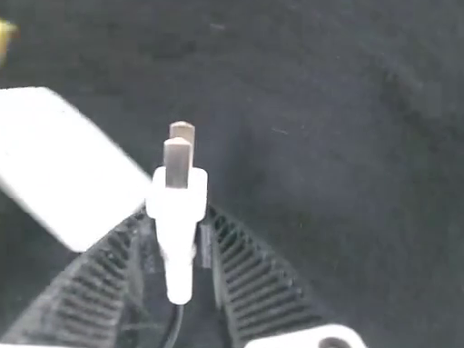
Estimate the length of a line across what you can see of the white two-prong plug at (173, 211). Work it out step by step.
Actual size ≈ 1.6 cm
Opposite edges: (146, 207), (202, 217)
Apparent size = √((202 - 146)² + (217 - 207)²) = 57 px
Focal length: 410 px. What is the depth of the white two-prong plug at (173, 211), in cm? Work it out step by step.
Distance = focal length · actual size / apparent size = 410 · 1.6 / 57 = 11.5 cm
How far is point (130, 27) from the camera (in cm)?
14.3
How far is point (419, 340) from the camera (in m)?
0.160
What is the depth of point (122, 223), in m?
0.116
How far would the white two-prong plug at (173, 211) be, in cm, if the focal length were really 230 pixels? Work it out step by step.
Distance = focal length · actual size / apparent size = 230 · 1.6 / 57 = 6.5 cm
